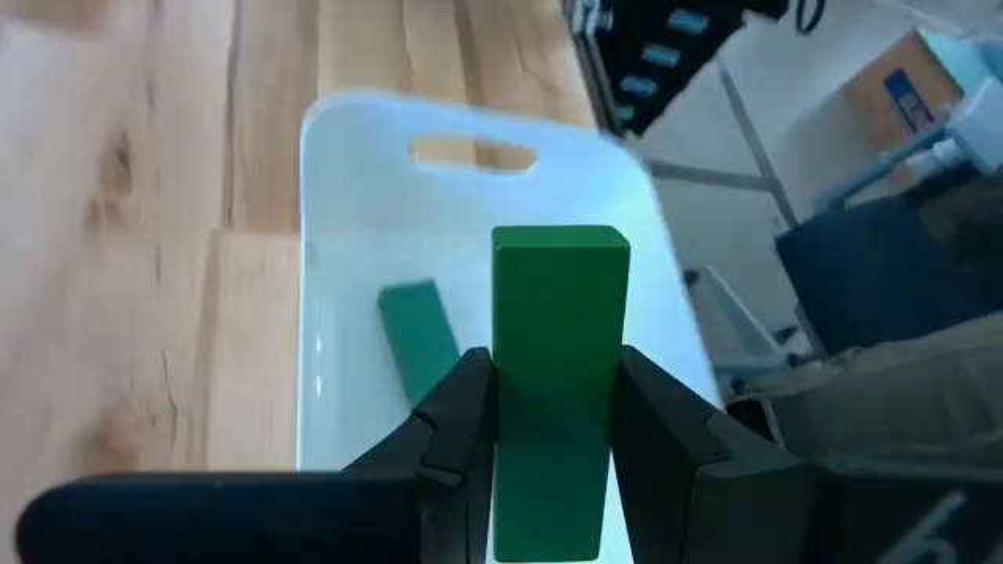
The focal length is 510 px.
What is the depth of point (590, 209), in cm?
24.9
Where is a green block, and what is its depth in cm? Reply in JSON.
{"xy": [412, 314], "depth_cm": 22.4}
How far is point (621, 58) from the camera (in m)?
0.57
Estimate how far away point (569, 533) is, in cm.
10.2
